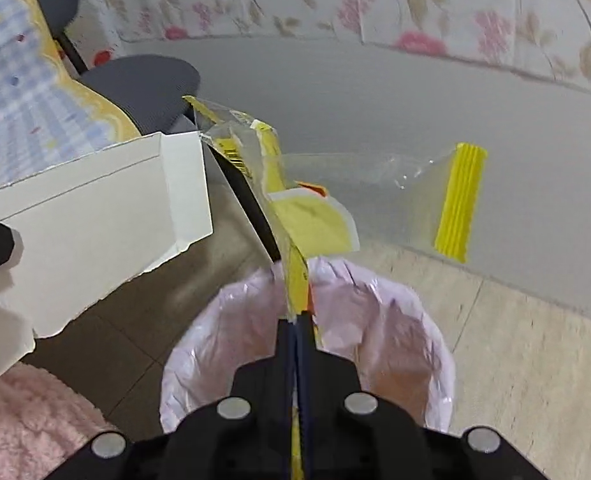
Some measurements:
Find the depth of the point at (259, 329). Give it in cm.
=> ~43.6 centimeters
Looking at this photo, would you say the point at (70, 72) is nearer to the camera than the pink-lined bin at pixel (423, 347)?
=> no
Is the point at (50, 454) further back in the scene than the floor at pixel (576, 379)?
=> no
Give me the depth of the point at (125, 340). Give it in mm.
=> ~716 millimeters
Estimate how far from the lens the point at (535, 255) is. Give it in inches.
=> ~22.5 inches
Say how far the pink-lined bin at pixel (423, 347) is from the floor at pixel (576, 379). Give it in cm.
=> ~41.3 centimeters
